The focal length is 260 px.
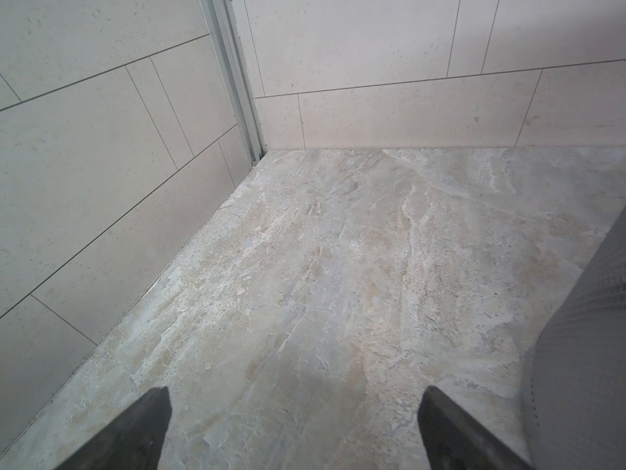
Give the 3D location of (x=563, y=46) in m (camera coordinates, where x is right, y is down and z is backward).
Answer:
(0.280, -0.197, -0.327)

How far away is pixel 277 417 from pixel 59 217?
0.846ft

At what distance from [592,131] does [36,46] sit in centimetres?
58.5

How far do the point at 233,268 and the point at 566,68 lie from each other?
43.7 centimetres

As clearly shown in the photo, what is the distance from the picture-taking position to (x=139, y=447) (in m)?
0.069

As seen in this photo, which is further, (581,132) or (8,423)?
(581,132)

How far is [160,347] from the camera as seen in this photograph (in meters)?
0.214

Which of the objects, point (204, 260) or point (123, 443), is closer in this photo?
point (123, 443)

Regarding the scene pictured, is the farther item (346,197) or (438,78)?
(438,78)

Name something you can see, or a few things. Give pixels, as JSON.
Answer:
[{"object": "metal bin", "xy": [621, 325]}]

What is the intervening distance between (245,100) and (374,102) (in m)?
0.207

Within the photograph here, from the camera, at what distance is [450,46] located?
35.9cm

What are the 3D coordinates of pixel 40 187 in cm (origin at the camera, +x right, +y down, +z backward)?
(-23.9, -4.0, -21.4)

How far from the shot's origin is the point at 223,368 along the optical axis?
193mm

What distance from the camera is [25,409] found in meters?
0.213

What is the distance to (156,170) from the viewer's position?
31.7cm

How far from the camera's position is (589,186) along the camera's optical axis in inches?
11.03

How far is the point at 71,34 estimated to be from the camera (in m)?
0.225
